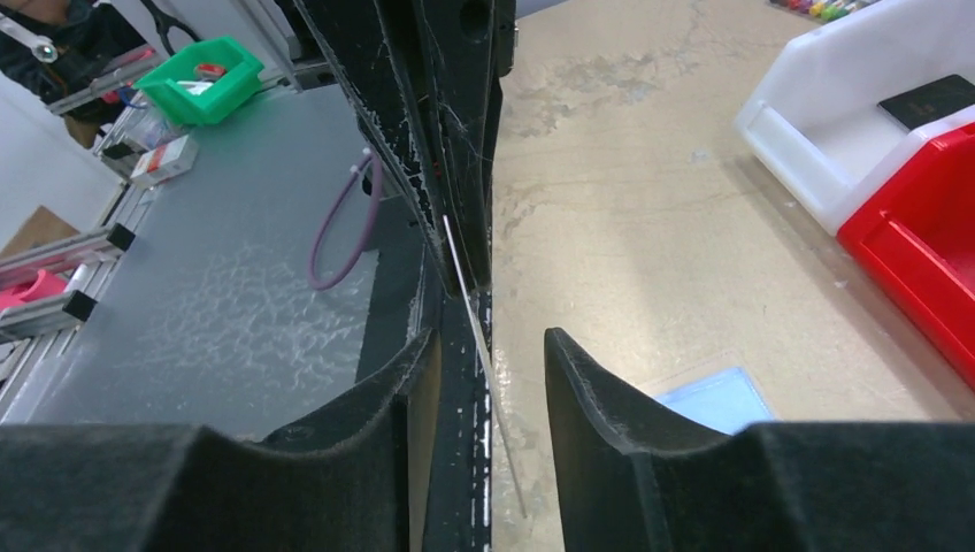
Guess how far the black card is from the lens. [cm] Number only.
34.8
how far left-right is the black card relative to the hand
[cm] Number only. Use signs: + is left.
-31.4
